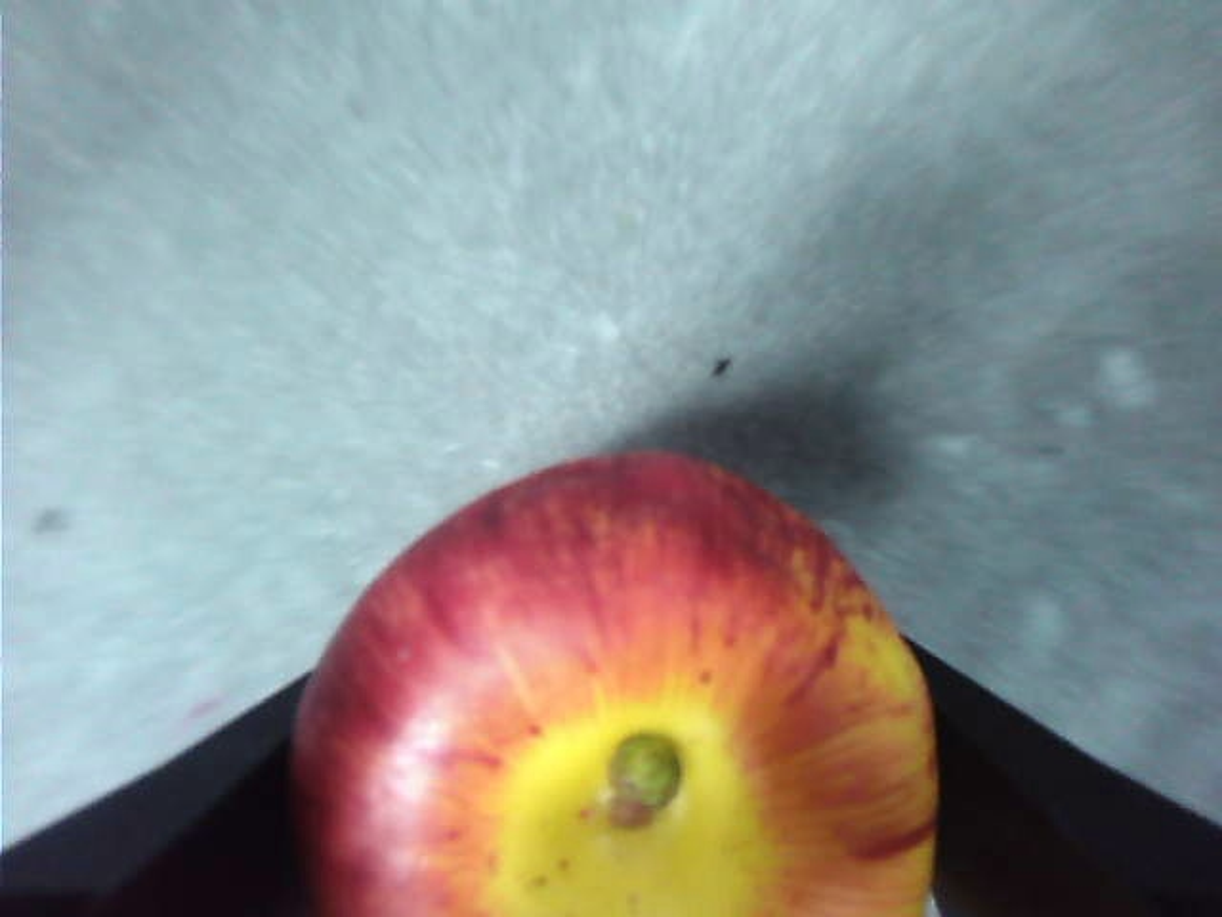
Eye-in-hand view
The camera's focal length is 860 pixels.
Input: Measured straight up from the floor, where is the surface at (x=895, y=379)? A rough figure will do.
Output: around 0 cm
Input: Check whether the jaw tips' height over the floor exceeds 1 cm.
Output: yes
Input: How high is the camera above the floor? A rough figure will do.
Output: around 15 cm
